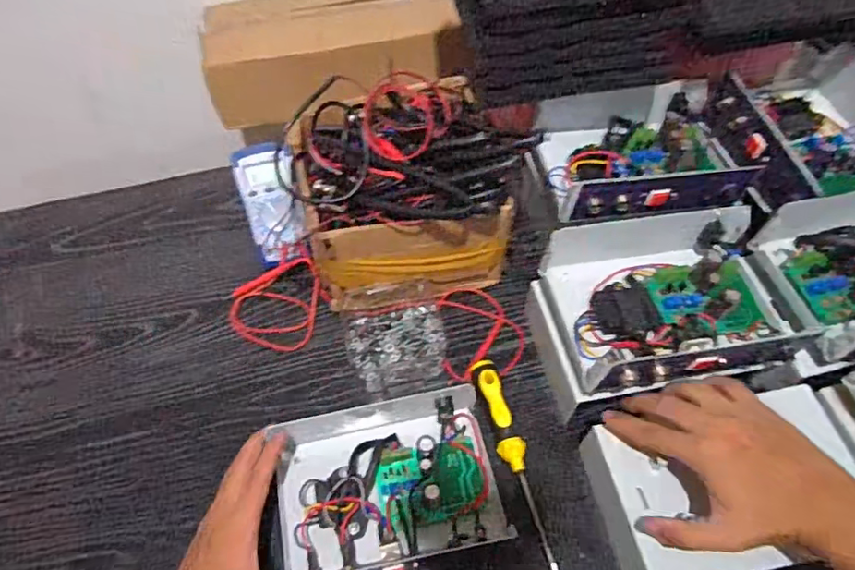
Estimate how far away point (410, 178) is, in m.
0.510
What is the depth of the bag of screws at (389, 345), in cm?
59.6
